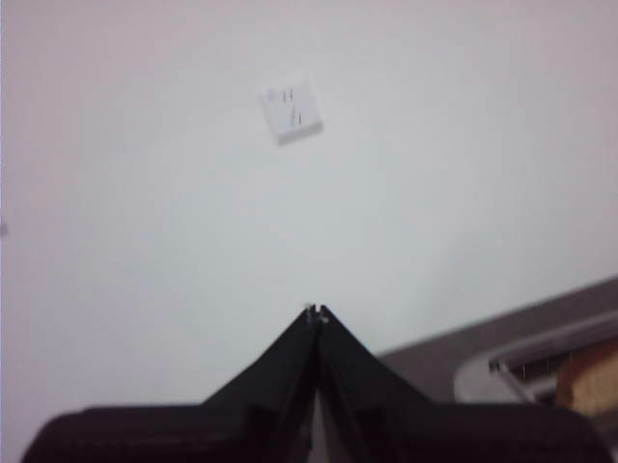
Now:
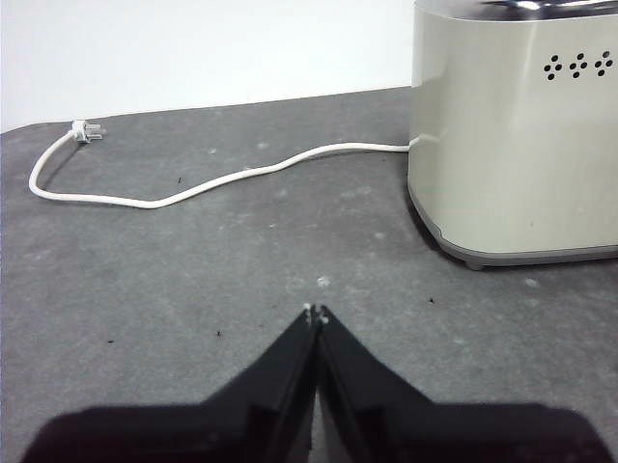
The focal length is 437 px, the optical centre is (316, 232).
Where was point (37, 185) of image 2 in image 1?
out of view
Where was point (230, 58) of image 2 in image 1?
hidden
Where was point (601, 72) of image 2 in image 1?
out of view
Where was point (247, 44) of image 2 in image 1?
hidden
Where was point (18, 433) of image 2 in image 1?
out of view
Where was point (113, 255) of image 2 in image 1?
out of view
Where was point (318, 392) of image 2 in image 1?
on the gripper
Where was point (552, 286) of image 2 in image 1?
out of view
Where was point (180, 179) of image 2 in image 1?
out of view
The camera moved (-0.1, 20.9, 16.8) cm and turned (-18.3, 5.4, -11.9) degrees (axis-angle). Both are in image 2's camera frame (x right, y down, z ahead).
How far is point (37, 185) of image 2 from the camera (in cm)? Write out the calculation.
Match in image 1: out of view, so can't triangulate
Depth by eye ≈ 51.7 cm
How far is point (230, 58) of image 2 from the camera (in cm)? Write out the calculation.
Match in image 1: hidden, so can't triangulate
Depth by eye ≈ 70.3 cm
